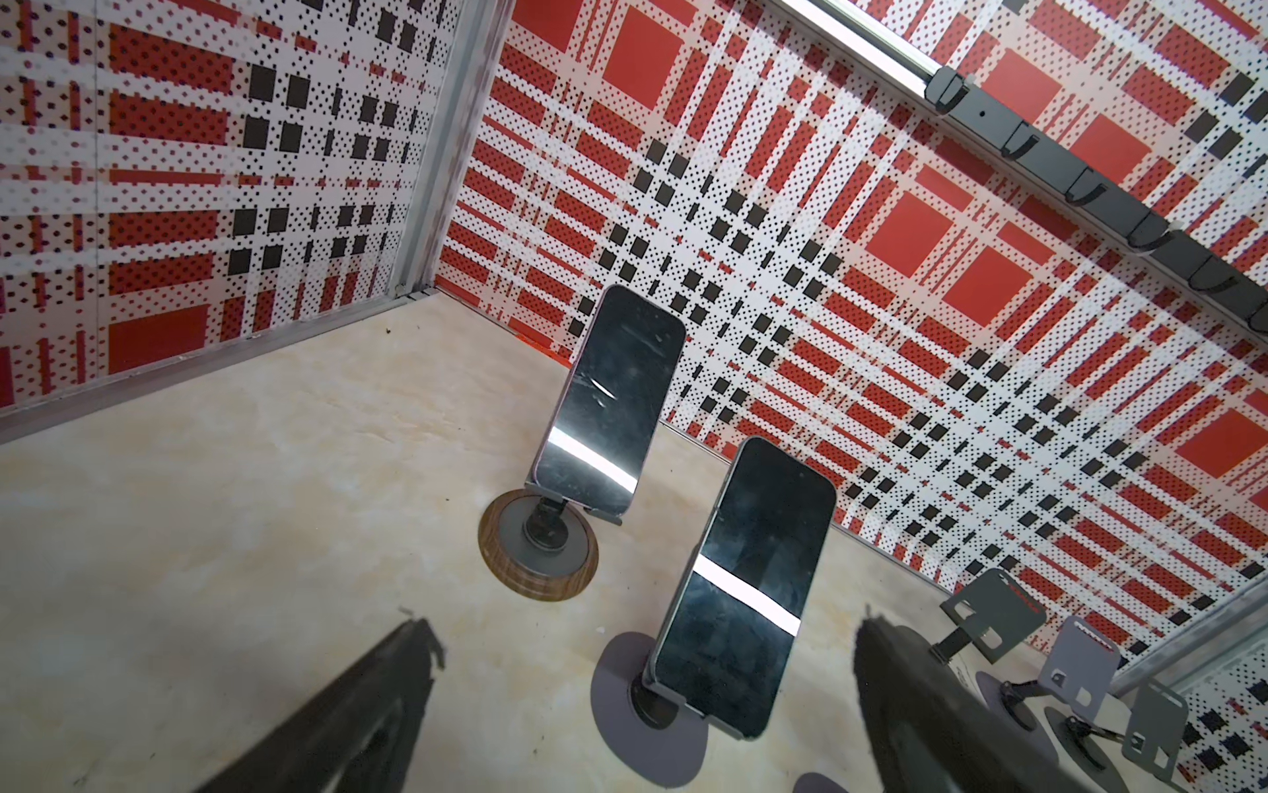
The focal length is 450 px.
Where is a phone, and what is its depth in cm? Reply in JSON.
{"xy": [733, 620], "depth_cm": 25.1}
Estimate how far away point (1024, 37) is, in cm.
44.4
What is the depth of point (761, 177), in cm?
53.0
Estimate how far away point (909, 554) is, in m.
0.700
